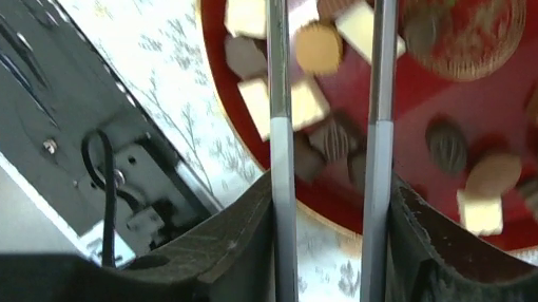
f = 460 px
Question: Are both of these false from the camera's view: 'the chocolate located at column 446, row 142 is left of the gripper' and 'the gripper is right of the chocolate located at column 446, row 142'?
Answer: yes

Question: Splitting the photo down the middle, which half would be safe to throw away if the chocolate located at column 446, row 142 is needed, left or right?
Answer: left

